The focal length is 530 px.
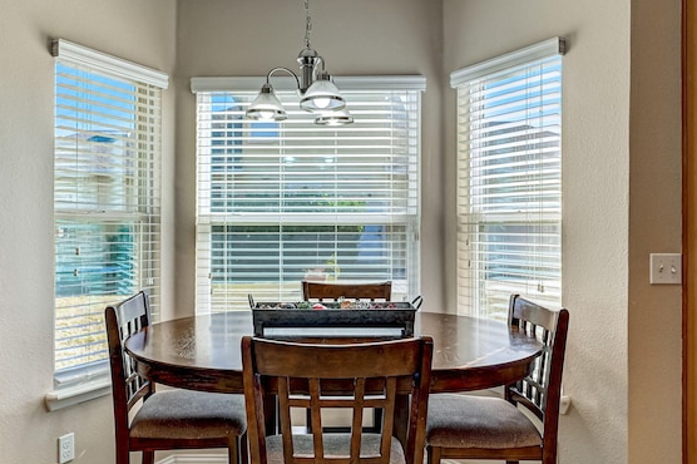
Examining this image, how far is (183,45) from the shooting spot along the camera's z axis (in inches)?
110

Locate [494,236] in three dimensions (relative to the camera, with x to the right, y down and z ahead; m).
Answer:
(0.71, 0.02, 2.61)

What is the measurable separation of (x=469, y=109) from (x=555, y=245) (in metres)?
0.85

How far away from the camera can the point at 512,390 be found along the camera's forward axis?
82.5 inches

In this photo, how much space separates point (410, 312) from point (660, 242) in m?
0.98

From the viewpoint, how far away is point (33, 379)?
2.08 meters

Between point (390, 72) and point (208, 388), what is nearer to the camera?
point (208, 388)

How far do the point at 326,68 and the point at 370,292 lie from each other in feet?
3.97

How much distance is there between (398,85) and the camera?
110 inches

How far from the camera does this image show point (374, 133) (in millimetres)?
2860

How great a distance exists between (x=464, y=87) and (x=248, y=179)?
48.2 inches

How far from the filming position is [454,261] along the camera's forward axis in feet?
9.15

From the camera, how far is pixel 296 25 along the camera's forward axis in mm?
2809

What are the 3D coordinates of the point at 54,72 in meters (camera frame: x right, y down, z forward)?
(-1.23, -0.67, 2.19)

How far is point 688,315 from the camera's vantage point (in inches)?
76.7

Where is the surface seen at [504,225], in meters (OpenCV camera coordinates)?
(0.74, -0.03, 2.56)

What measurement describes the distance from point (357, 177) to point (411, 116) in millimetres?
435

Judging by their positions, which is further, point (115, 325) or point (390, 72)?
point (390, 72)

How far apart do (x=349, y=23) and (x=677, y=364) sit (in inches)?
84.7

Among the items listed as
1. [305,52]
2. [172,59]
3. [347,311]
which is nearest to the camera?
[347,311]

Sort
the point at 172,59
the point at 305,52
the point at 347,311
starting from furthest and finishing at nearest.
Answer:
the point at 172,59 > the point at 305,52 > the point at 347,311

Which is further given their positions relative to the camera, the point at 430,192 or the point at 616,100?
the point at 430,192

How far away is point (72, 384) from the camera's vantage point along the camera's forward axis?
2217mm
